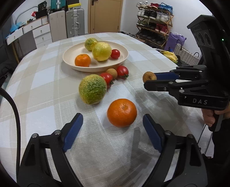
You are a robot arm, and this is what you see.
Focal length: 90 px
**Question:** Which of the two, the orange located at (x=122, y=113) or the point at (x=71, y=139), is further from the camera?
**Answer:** orange located at (x=122, y=113)

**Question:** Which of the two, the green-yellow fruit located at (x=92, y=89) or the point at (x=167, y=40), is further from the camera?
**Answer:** point at (x=167, y=40)

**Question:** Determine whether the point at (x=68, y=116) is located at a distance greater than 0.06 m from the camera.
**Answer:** Yes.

